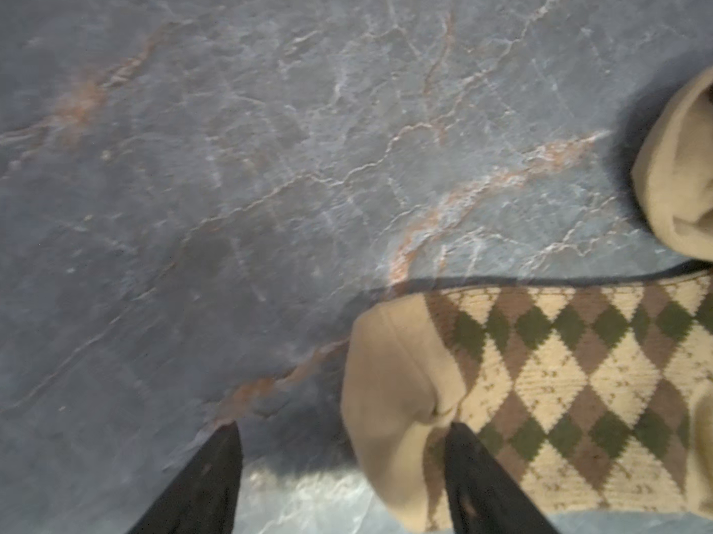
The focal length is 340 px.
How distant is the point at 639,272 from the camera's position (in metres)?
0.142

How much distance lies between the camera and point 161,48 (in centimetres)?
10.2

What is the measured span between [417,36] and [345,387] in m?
0.117

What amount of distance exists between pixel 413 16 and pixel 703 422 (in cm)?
18.2

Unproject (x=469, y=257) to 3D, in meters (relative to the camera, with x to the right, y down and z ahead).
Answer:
(0.040, -0.003, 0.127)

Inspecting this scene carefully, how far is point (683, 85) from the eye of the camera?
14.4 cm

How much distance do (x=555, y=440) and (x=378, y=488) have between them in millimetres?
69

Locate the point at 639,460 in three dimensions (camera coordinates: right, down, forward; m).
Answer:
(0.105, 0.068, 0.138)

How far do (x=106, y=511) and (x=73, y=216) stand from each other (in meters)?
0.087

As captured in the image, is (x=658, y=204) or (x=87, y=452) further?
(x=658, y=204)

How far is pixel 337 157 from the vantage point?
0.115m

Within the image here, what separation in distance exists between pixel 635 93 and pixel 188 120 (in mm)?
168

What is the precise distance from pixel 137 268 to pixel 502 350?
126mm

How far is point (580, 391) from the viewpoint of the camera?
5.32 inches

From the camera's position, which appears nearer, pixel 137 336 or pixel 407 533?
pixel 137 336

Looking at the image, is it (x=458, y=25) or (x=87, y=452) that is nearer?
(x=87, y=452)

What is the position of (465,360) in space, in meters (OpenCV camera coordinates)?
(0.038, 0.030, 0.124)

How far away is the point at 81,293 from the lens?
10.0 cm

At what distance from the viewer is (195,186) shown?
0.106 m

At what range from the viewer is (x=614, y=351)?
0.138m

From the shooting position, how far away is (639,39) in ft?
0.455
